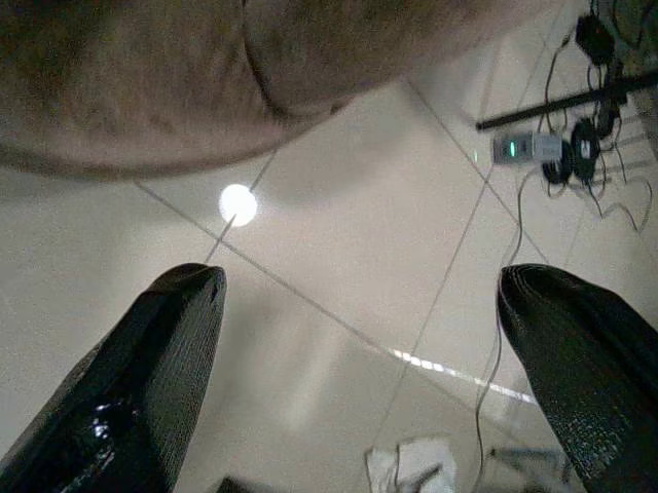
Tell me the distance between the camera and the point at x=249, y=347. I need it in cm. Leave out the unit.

77.0

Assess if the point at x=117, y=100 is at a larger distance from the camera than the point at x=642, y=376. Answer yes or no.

yes

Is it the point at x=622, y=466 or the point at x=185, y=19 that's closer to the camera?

point at x=622, y=466

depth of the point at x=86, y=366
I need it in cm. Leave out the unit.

6.4

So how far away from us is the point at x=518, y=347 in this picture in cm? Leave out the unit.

9.6

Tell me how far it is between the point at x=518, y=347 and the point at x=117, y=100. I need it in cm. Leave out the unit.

29.8

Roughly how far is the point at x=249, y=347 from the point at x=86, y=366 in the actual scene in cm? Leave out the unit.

73.6

